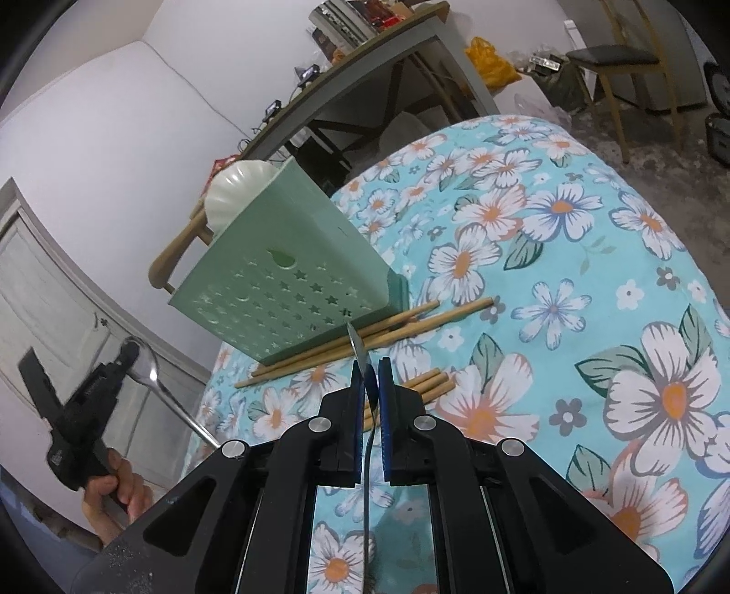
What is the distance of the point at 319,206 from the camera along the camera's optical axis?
17.7 cm

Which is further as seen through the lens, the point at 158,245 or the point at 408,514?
the point at 158,245

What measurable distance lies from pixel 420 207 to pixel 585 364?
232 mm

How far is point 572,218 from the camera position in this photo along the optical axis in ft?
0.499

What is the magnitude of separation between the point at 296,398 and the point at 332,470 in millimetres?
184

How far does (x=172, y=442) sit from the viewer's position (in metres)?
1.215

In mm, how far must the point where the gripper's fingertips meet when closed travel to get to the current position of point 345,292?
86

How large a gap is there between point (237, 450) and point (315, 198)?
158mm

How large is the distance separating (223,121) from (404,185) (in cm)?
233.7

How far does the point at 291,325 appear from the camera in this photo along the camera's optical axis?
23.3cm

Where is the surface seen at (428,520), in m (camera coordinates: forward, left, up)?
(0.109, -0.028, -0.111)

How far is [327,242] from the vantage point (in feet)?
0.567

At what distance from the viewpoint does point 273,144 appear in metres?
0.655

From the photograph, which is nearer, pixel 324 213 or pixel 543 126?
pixel 324 213

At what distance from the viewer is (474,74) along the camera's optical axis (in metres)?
0.425

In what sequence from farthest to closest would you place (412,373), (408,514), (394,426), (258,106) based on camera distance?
1. (258,106)
2. (412,373)
3. (408,514)
4. (394,426)

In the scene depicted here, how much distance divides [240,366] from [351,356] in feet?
0.719

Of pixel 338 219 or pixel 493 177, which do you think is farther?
pixel 493 177

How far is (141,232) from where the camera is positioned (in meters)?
1.195

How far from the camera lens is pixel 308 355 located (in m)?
0.252

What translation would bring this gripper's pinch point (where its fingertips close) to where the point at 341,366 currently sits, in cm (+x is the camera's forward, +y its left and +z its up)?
(8.8, 2.6, -1.5)

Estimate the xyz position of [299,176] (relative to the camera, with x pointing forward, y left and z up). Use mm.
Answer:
(169, 49, 83)

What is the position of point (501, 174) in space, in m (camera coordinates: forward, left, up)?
(0.231, -0.123, 0.122)

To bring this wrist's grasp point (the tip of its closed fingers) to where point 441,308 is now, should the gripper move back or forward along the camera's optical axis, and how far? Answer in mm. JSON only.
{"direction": "forward", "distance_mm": 65}

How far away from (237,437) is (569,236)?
0.356m

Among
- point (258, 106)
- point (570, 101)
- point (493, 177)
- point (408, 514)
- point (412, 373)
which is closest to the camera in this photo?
point (408, 514)

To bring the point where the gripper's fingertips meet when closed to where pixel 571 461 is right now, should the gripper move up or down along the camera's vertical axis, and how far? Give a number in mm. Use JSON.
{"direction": "down", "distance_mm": 35}
